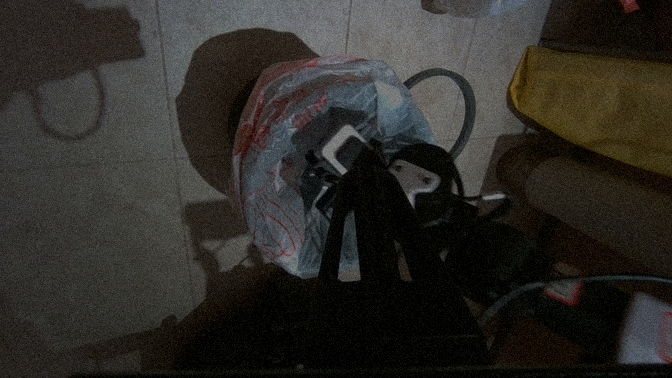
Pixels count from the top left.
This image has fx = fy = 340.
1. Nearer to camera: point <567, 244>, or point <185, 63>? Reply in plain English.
It's point <185, 63>.
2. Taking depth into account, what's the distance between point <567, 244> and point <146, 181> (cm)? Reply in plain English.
About 122.5 centimetres, straight-line.
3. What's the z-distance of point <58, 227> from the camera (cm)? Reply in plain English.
55.9 centimetres, roughly.
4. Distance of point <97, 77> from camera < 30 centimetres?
No
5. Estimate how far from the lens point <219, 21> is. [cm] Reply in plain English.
52.2 centimetres from the camera.
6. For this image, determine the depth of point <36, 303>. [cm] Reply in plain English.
Maybe 59.7 centimetres.
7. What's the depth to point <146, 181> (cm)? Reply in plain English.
Roughly 58.3 centimetres from the viewpoint.
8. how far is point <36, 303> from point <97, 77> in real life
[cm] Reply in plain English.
Around 41.6 centimetres, point to point.
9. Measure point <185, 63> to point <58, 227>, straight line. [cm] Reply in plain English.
Straight line: 34.5 centimetres.
